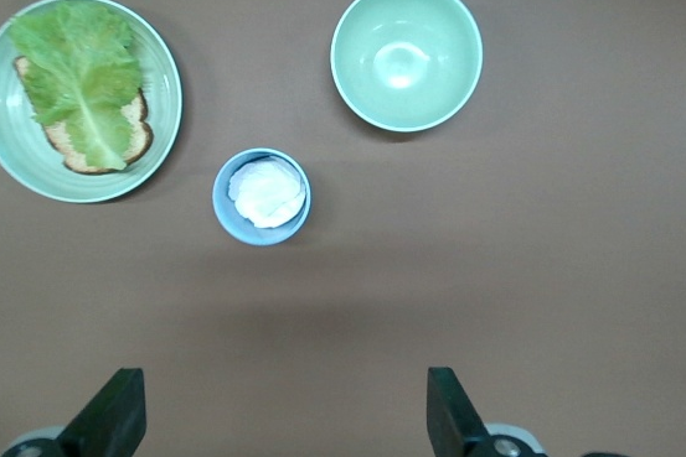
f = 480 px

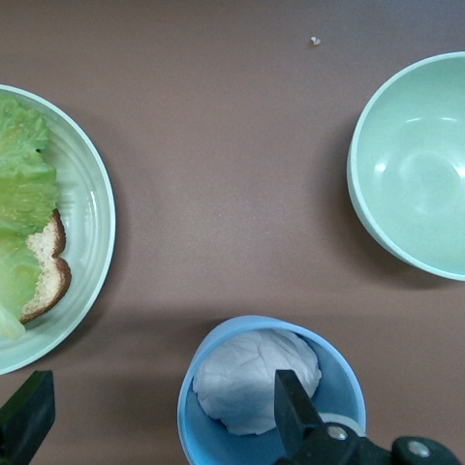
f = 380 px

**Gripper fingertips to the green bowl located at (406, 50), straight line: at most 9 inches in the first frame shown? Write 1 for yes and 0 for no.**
0

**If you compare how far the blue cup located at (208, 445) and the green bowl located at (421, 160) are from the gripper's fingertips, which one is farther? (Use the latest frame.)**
the green bowl

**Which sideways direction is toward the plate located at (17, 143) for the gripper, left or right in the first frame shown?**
left

